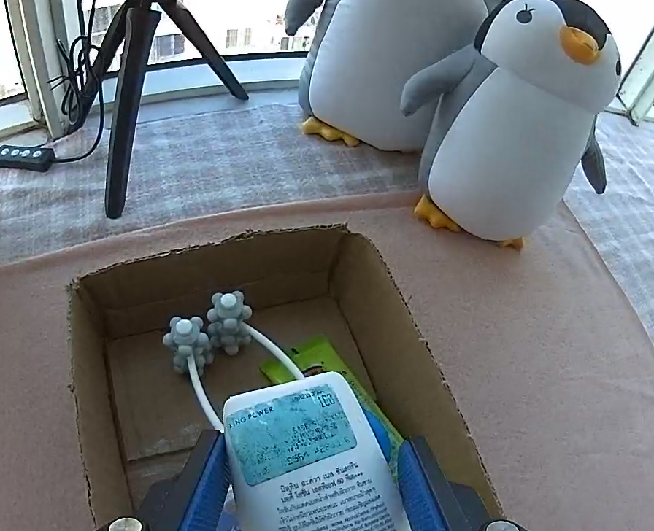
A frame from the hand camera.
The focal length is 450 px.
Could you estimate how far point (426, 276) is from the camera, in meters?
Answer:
Roughly 0.336m from the viewpoint.
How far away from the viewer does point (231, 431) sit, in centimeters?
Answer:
10.9cm from the camera.
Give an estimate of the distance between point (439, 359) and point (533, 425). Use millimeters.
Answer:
Best guess: 85mm.
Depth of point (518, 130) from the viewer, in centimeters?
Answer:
28.2cm or so.
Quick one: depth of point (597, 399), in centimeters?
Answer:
29.7cm, roughly.
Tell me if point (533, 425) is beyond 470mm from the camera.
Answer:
Nope.
